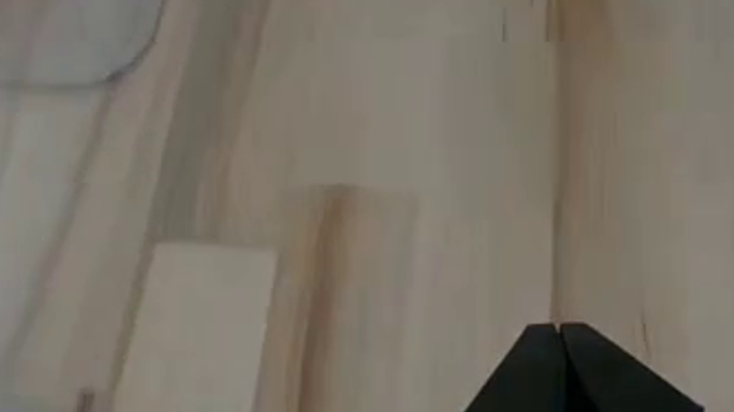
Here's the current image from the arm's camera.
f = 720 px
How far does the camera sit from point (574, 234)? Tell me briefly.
Approximately 24.1 cm.

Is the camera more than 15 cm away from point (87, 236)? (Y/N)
Y

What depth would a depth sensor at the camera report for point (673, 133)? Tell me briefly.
Around 25.3 cm.

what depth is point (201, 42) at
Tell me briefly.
Roughly 28.6 cm.

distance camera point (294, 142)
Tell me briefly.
Approximately 26.6 cm.

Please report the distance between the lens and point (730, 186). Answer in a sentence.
I'd say 24.3 cm.

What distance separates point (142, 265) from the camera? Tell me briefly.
Close to 25.2 cm.

